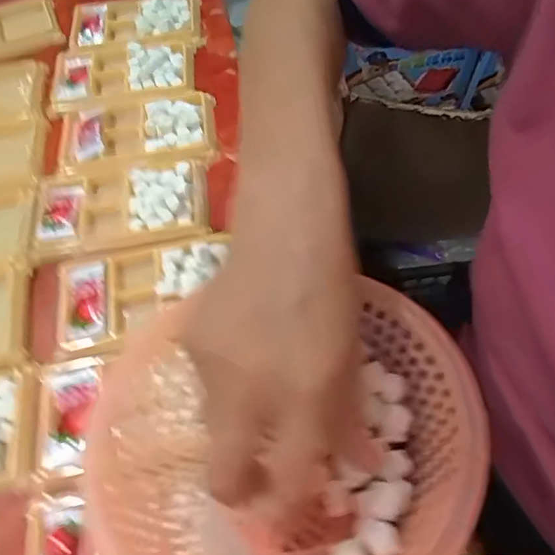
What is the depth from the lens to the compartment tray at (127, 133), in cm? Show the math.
Edges: (61, 142), (214, 123)
Actual size across the line of sight: about 13.7 cm
Apparent size = sqrt((214 - 61)^2 + (142 - 123)^2) = 154 px
Focal length: about 500 px
Depth = focal length * actual size / apparent size = 500 * 13.7 / 154 = 44.5 cm
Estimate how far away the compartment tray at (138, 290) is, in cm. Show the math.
Edges: (58, 292), (225, 257)
Actual size across the line of sight: about 12.1 cm
Apparent size = sqrt((225 - 58)^2 + (292 - 257)^2) = 171 px
Depth = focal length * actual size / apparent size = 500 * 12.1 / 171 = 35.4 cm
